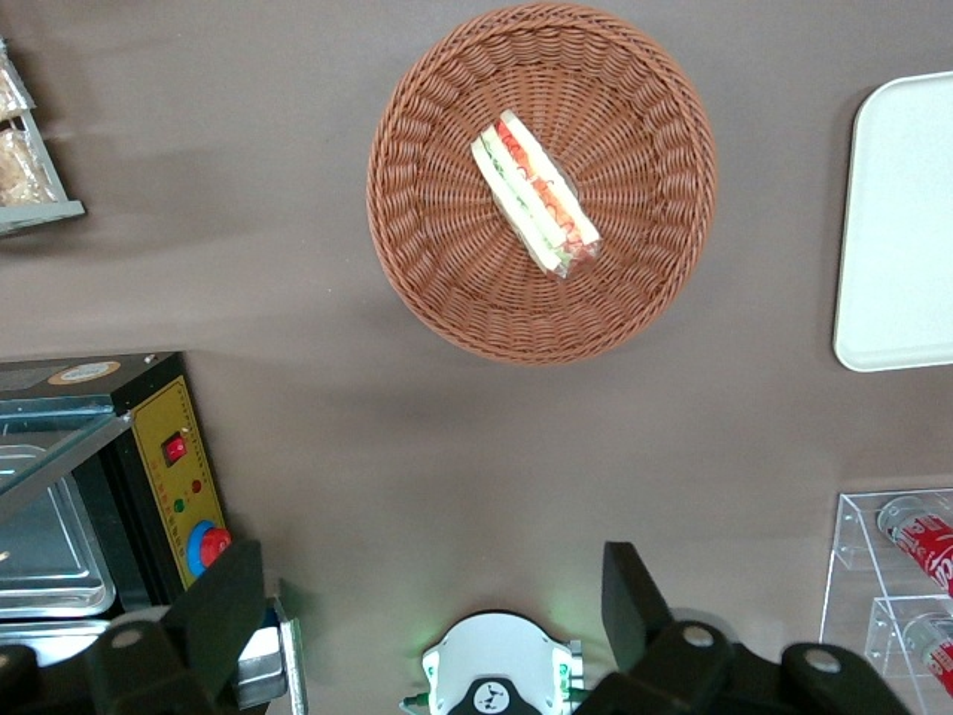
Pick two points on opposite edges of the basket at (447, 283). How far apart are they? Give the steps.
True size ≈ 29.0 cm
Edges: (367, 183), (715, 183)
Apparent size = 715 - 367 = 348 px
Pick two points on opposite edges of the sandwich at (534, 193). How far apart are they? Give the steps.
True size ≈ 5.3 cm
Edges: (504, 213), (562, 176)
Apparent size = √((562 - 504)² + (213 - 176)²) = 69 px
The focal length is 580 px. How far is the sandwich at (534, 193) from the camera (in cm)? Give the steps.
Depth = focal length · true size / apparent size = 580 · 5.3 / 69 = 44.6 cm
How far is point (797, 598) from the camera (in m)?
0.68
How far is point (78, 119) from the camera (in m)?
0.53
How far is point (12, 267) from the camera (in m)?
0.59
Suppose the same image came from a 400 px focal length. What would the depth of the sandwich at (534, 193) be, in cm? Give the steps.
Depth = focal length · true size / apparent size = 400 · 5.3 / 69 = 30.7 cm
